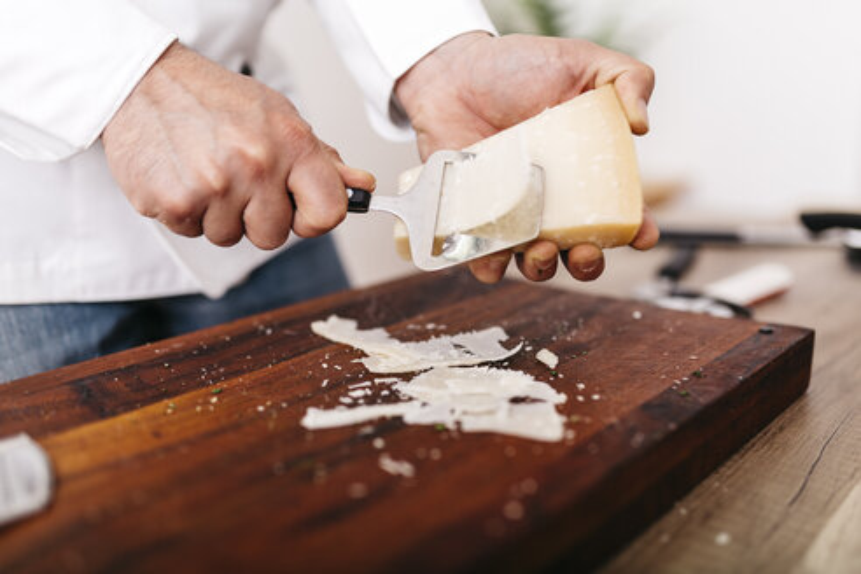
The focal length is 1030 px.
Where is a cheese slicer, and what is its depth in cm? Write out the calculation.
Location: (429, 214)
Edges: (347, 209), (539, 223)
Span in the image = √((539 - 347)² + (223 - 209)²) = 193 px
Actual span ≈ 8.9 cm
Distance = focal length × actual span / span in the image = 1030 × 8.9 / 193 = 47.5 cm
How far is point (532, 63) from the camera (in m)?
0.515
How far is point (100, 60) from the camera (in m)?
0.451
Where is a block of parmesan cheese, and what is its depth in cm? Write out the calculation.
Location: (569, 174)
Edges: (396, 224), (636, 158)
Span in the image = √((636 - 396)² + (224 - 158)²) = 249 px
Actual span ≈ 11.1 cm
Distance = focal length × actual span / span in the image = 1030 × 11.1 / 249 = 45.9 cm
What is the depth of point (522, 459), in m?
0.382
